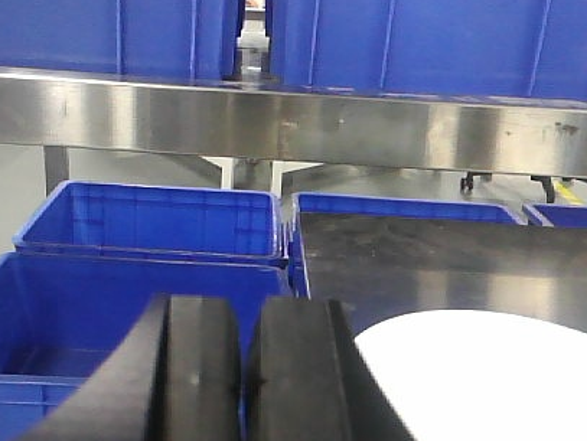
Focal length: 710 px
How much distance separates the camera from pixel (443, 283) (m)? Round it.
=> approx. 0.55 m
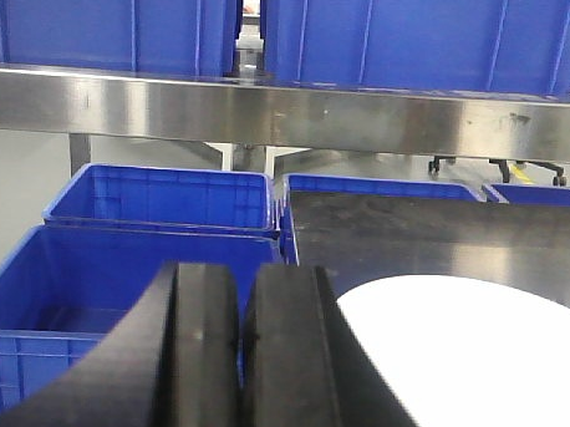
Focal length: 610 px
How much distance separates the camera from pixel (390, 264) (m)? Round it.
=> approx. 0.52 m
